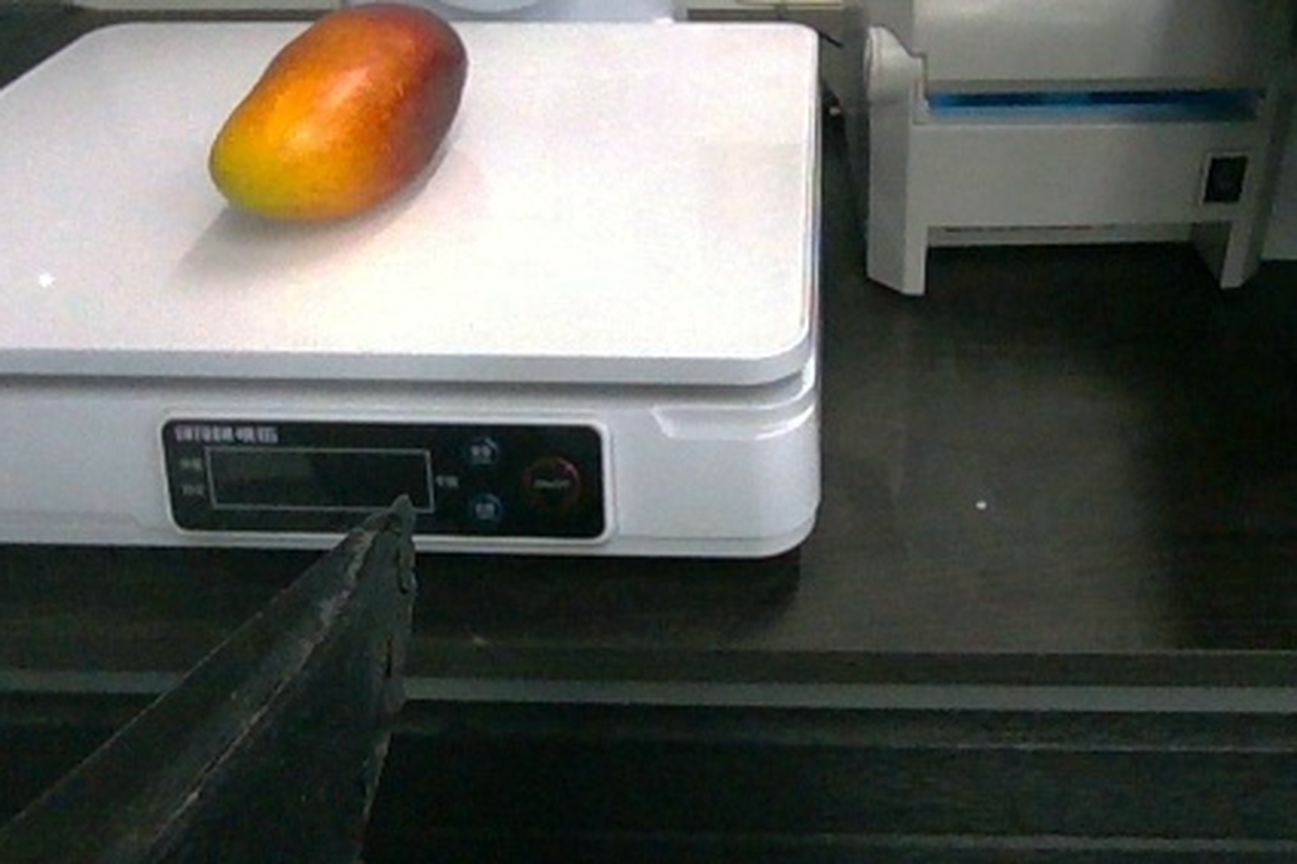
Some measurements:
(1) Looking at the picture, what's the actual width of the mango?
Solution: Roughly 0.059 meters.
(2) What distance separates the mango from the camera?
Solution: I'd say 0.394 meters.
(3) distance the scale at column 212, row 340 and the mango at column 349, row 117
Solution: Roughly 0.083 meters in a straight line.
(4) If I'm looking through this camera, how far away is the scale?
Solution: 0.357 meters.
